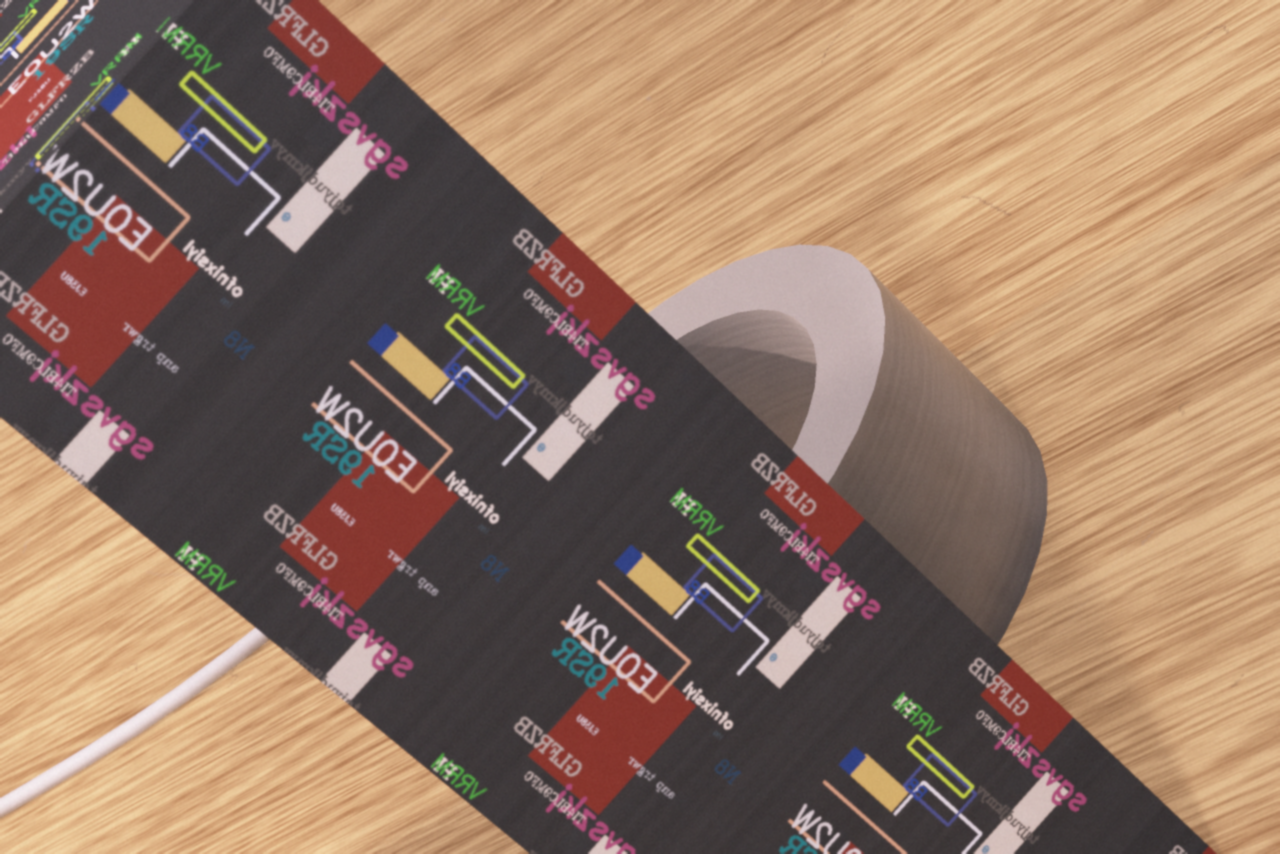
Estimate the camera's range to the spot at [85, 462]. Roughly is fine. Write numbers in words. Forty-five centimetres
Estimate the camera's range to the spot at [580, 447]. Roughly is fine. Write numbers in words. Forty-eight centimetres
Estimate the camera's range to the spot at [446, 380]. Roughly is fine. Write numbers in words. Forty-seven centimetres
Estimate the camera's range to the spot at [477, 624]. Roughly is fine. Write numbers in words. Forty-eight centimetres
